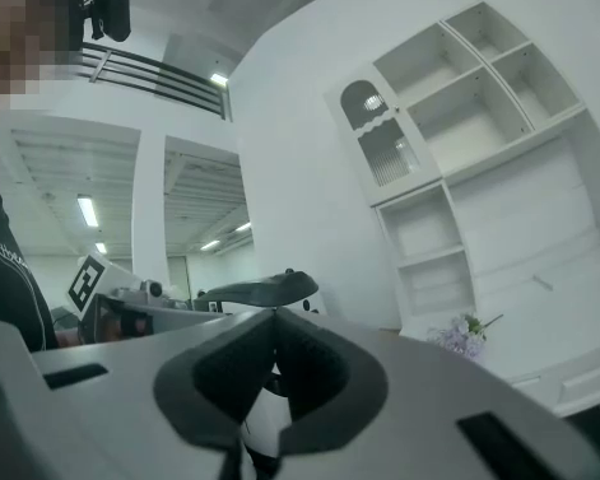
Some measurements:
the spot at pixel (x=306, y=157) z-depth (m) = 1.30
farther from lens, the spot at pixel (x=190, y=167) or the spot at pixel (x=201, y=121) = spot at pixel (x=190, y=167)
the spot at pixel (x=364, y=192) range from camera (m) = 0.79
